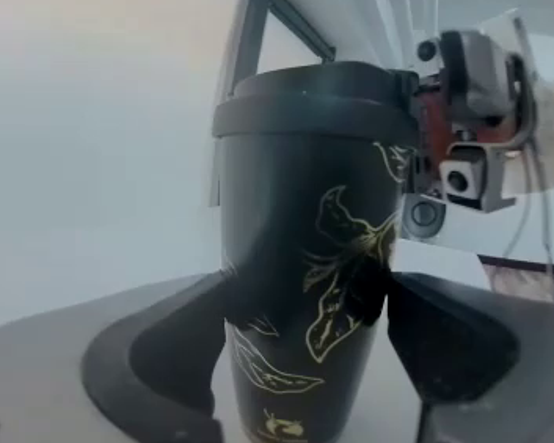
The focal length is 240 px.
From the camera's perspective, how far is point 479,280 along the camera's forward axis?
1.063 ft

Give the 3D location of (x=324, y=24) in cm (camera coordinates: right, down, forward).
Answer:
(28.4, -125.8, 115.8)

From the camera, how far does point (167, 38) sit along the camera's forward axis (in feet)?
2.11

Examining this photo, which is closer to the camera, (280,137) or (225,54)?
(280,137)

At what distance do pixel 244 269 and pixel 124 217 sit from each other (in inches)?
32.54

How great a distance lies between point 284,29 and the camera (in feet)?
3.51

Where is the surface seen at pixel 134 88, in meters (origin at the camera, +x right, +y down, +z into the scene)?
(-0.478, -0.398, 0.633)

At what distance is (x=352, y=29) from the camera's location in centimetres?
115.2

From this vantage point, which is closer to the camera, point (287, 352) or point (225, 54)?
point (287, 352)

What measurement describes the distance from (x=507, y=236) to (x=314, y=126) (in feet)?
8.65

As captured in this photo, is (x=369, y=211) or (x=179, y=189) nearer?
(x=369, y=211)

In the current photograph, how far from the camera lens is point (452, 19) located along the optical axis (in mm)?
1570

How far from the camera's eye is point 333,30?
1.21 metres

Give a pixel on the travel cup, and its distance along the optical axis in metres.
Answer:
(302, 270), 0.089 metres

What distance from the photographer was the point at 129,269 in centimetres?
78.1

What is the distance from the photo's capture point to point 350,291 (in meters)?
0.09

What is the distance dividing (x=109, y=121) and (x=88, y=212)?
0.28 metres

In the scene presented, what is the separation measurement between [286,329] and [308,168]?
0.223ft
